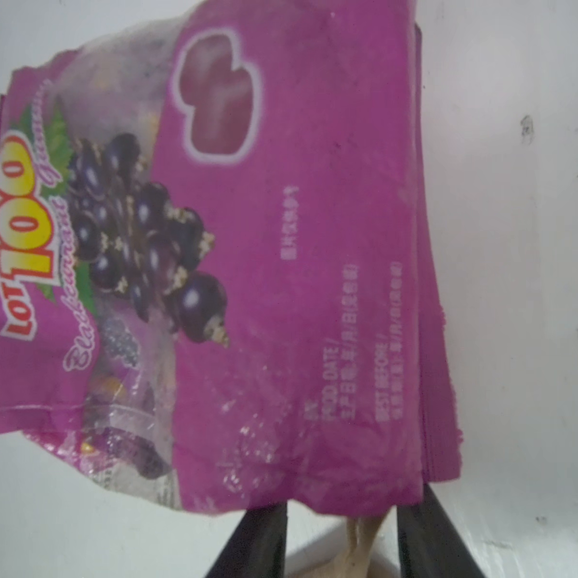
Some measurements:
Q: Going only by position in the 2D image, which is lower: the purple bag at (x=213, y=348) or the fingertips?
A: the fingertips
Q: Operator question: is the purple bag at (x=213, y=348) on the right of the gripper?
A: nope
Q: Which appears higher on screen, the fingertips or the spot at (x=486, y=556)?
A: the fingertips
